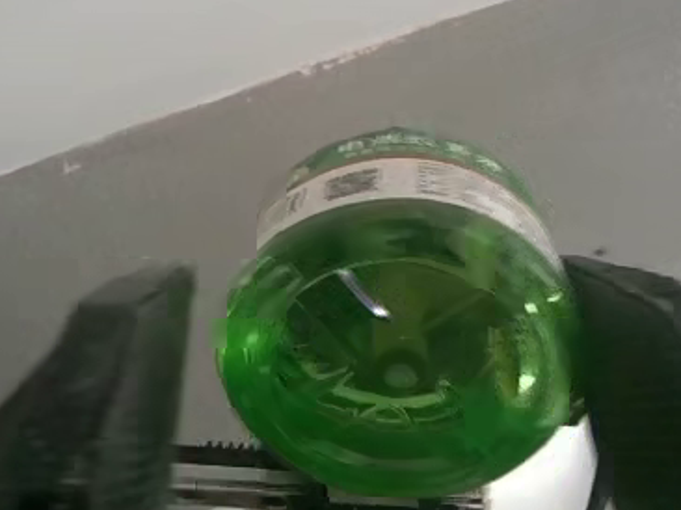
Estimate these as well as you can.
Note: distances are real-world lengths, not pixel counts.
Question: Next, the distance between pixel <235, 77> and pixel <661, 291>. Tell me briefly.
Answer: roughly 23 inches

Question: Next, the distance between pixel <663, 375> and pixel <441, 233>. Tell me briefly.
Answer: roughly 1 inch

Question: Next, the distance between pixel <575, 391> and pixel <320, 25>. Tell me briefly.
Answer: roughly 21 inches

